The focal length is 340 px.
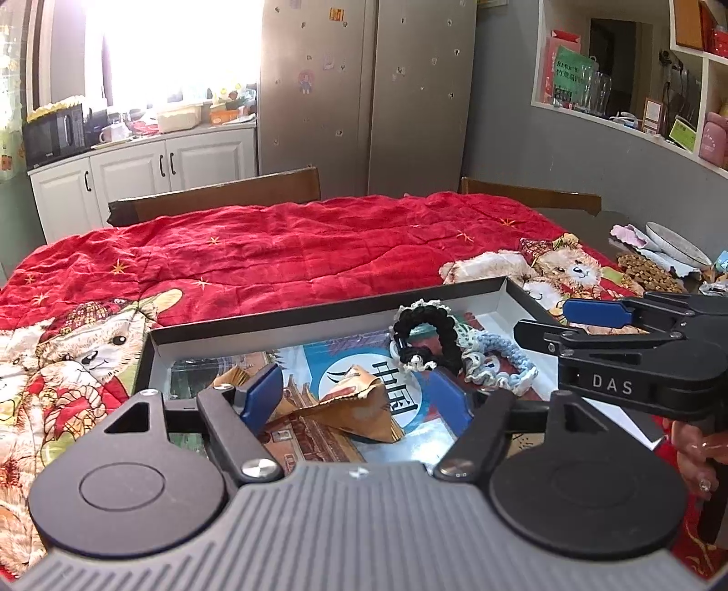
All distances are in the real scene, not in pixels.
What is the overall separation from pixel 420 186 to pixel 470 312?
4.159 feet

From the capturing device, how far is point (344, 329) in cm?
26.9

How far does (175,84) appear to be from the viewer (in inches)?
59.45

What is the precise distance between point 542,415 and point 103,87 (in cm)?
241.4

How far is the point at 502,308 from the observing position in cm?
31.3

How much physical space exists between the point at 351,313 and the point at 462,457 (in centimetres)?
20.6

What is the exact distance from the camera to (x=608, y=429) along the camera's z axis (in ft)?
0.209

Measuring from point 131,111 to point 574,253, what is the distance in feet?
6.901

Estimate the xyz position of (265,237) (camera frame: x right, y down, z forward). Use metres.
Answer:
(-0.120, -0.065, 0.418)

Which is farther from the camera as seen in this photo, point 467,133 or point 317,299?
point 467,133

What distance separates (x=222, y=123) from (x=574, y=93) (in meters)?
1.566

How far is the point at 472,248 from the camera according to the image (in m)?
0.432

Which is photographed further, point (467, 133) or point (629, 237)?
point (467, 133)

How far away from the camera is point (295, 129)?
1.189m

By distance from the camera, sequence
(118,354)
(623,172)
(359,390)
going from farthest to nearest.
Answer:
(623,172)
(118,354)
(359,390)

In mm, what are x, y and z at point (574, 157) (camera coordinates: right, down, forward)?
(742, -455, 936)

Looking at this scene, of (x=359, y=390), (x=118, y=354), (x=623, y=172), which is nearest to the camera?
(x=359, y=390)

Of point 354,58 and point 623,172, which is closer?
point 623,172

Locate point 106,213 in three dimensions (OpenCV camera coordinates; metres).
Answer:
(-1.328, -0.396, 1.374)

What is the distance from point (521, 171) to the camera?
3.938 feet

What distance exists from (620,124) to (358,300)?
105.8 centimetres

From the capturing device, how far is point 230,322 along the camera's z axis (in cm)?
23.6

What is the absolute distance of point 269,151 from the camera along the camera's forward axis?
3.957 ft
